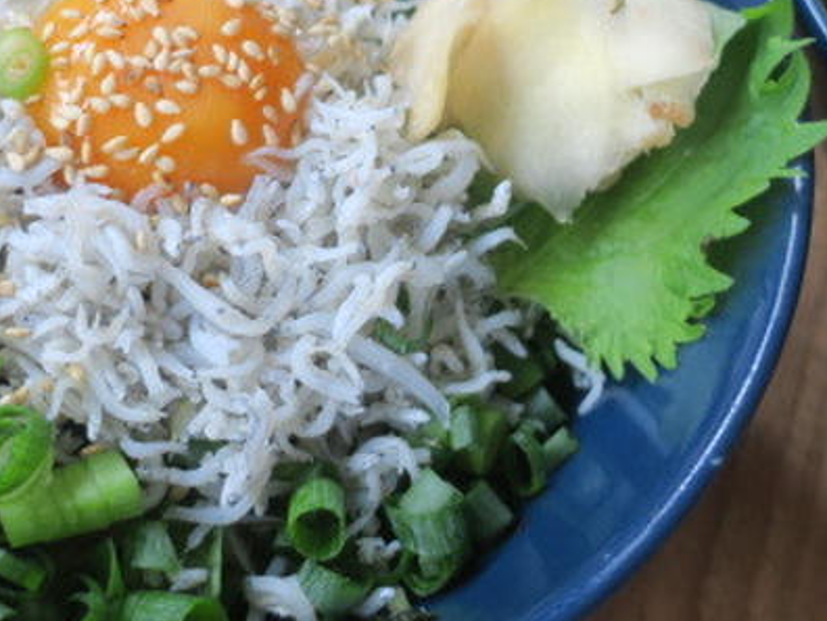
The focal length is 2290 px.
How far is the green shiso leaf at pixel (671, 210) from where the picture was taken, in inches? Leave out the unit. 12.0
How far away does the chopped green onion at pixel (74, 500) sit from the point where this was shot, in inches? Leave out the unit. 10.9
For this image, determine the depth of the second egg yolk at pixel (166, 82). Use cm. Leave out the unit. 29.6
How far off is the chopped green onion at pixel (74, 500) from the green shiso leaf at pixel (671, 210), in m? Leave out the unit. 0.086
